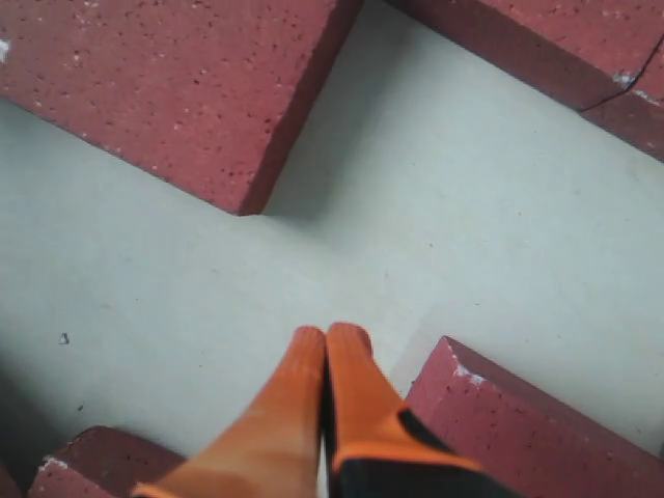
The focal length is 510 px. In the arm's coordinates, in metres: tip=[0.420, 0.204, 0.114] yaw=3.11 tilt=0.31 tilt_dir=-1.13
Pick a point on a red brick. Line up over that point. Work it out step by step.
Red brick: at (105, 462)
Spot straight below the gripper: (361, 271)
Offset right in the image ≈ -0.109 m
Offset up in the image ≈ -0.083 m
Image right, in the arm's axes = (cos(yaw), sin(yaw)) = (cos(3.11), sin(3.11)) = (-1.000, 0.032)
Image up, in the arm's axes = (-sin(yaw), cos(yaw)) = (-0.032, -1.000)
Move = offset right × image right + offset up × image up = -0.109 × (-1.000, 0.032) + (-0.083) × (-0.032, -1.000) = (0.112, 0.080) m
Goal = tip + move = (0.420, 0.204) + (0.112, 0.080) = (0.532, 0.284) m
Distance to move = √(0.112² + 0.080²) = 0.138 m
Lined up to begin with (within 0.02 m)? 0.138 ≥ 0.02, so no
